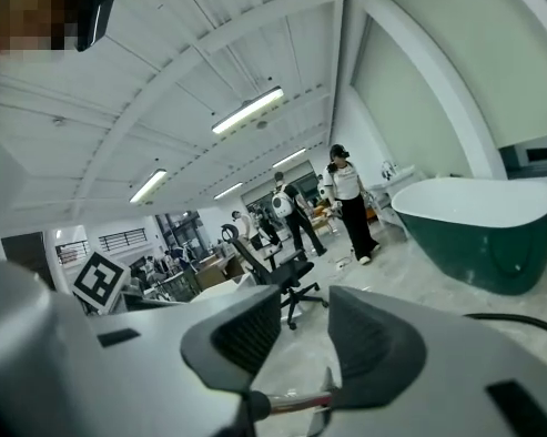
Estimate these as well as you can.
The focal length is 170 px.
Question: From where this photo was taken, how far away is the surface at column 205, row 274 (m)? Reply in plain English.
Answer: The surface at column 205, row 274 has a depth from the camera of 2.585 meters.

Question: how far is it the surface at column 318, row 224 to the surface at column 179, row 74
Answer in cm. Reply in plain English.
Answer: From the surface at column 318, row 224 to the surface at column 179, row 74 it is 340.6 centimeters.

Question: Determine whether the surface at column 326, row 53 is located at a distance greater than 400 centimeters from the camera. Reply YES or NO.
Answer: NO

